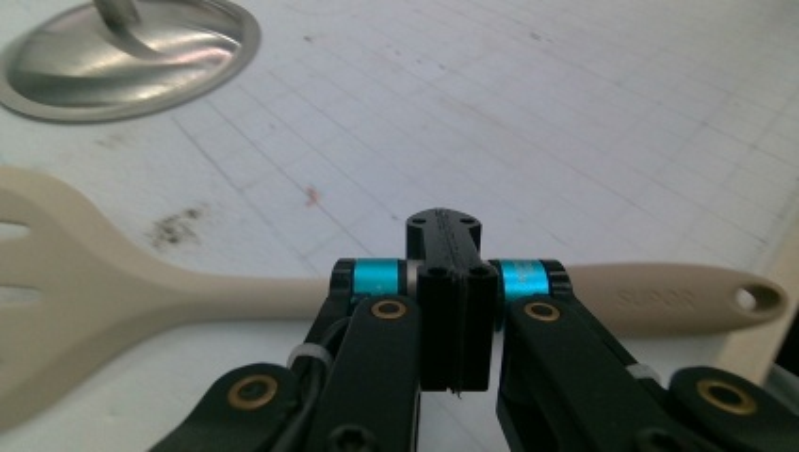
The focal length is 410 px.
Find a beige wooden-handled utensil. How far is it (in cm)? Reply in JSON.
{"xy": [112, 296], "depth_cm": 12.7}
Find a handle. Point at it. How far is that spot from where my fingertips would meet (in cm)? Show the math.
Where the fingertips would meet: pixel (434, 252), depth ≈ 11.4 cm
Handle: pixel (651, 298), depth ≈ 11.6 cm
Ahead = object depth − fingertip depth = 11.6 − 11.4 = 0.2 cm
Right of the fingertips ≈ 6.2 cm
Down from the fingertips ≈ 1.3 cm
Straight-line distance = √(ahead² + right² + down²) = √(0.2² + 6.2² + 1.3²) = 6.3 cm
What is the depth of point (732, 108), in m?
0.22
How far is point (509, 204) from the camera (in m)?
0.17
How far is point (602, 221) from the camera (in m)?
0.17
